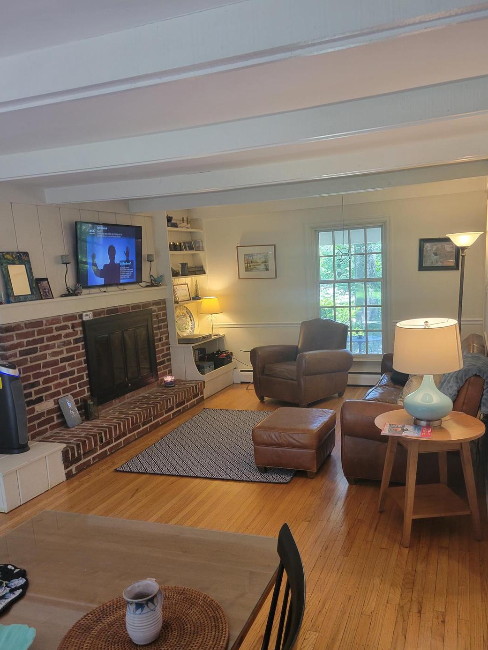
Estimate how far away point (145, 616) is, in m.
1.165
